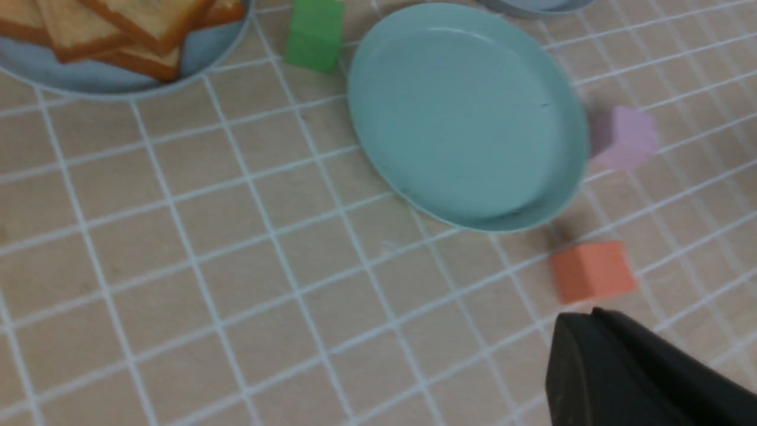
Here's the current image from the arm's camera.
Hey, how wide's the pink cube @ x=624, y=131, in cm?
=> About 5.1 centimeters across.
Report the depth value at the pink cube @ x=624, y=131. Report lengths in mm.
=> I'd say 417 millimeters.
